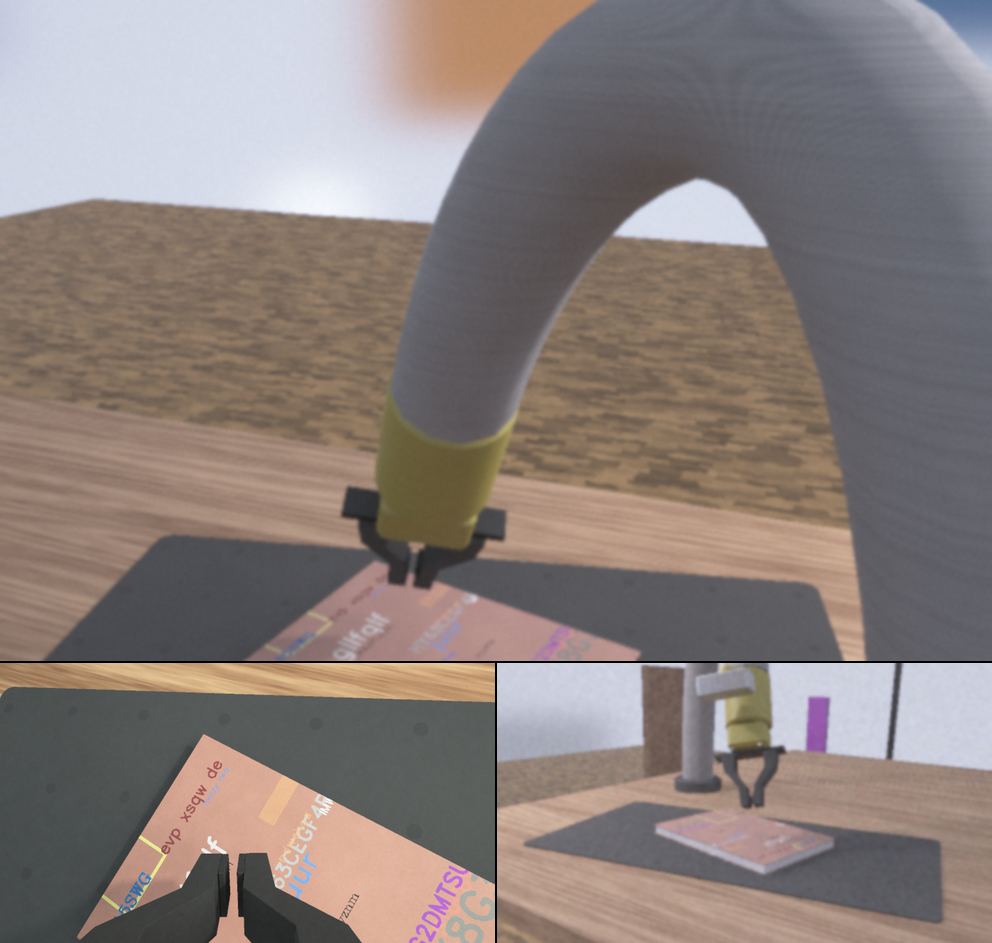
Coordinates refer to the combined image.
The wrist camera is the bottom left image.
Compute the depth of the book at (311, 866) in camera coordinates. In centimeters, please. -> 16 centimeters
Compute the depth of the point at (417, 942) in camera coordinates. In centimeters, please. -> 14 centimeters
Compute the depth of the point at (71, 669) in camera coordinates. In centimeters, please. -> 24 centimeters
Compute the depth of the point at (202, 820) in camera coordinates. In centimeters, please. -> 18 centimeters
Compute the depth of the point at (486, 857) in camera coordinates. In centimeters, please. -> 15 centimeters
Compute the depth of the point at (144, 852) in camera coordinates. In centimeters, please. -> 18 centimeters
